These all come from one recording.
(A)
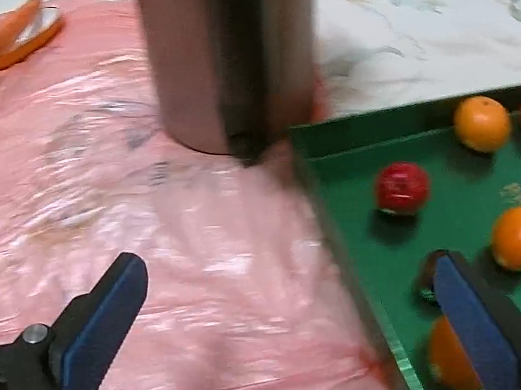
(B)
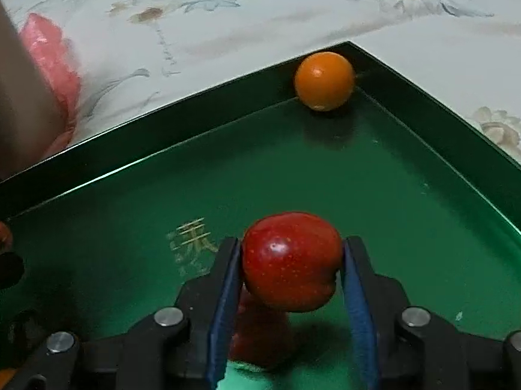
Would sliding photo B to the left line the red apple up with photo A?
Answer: No.
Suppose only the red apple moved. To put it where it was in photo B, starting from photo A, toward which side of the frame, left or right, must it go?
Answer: Left.
